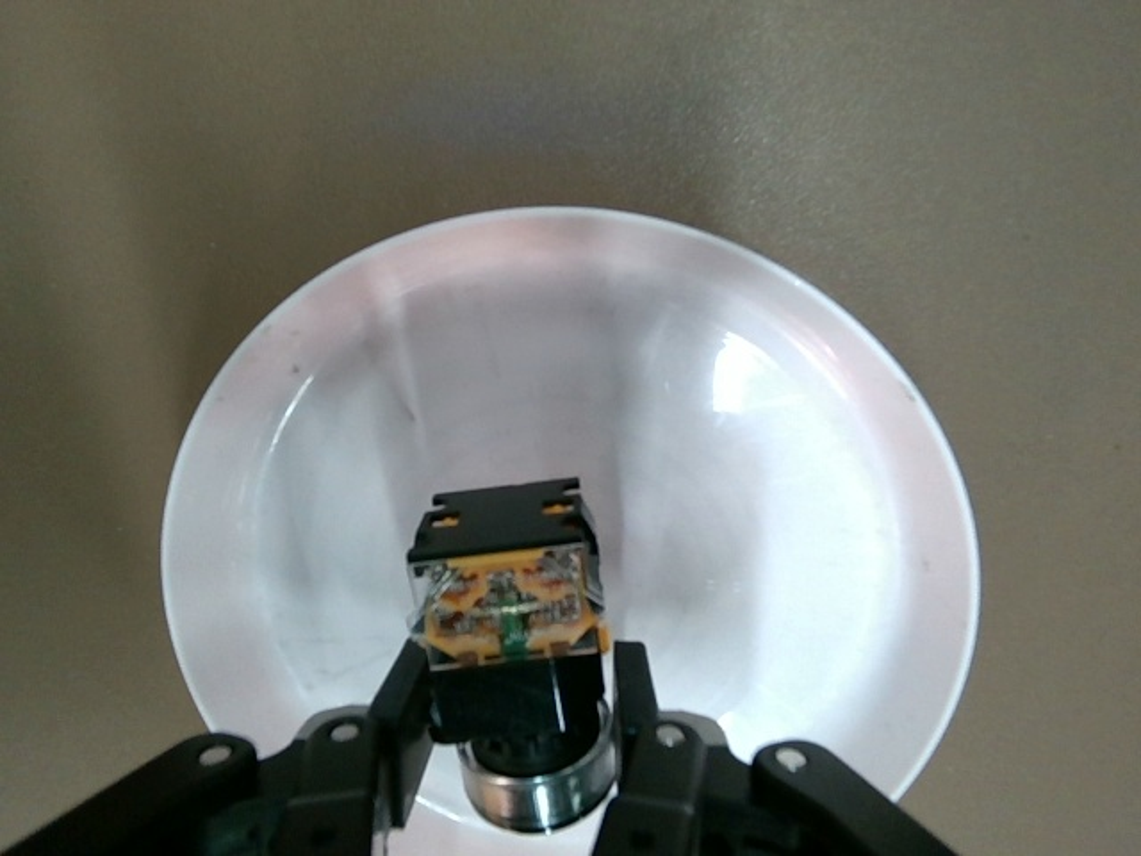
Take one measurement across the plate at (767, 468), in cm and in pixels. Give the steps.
Physical span ≈ 17.7 cm
Edges: (176, 464), (970, 518)
Apparent span = √((970 - 176)² + (518 - 464)²) = 796 px
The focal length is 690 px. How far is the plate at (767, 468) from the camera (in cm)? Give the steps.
Depth = focal length × physical span / apparent span = 690 × 17.7 / 796 = 15.3 cm
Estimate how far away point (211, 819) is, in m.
0.100
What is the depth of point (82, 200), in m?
0.156
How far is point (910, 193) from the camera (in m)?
0.145
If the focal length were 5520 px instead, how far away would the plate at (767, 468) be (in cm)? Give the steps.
Depth = focal length × physical span / apparent span = 5520 × 17.7 / 796 = 122.7 cm
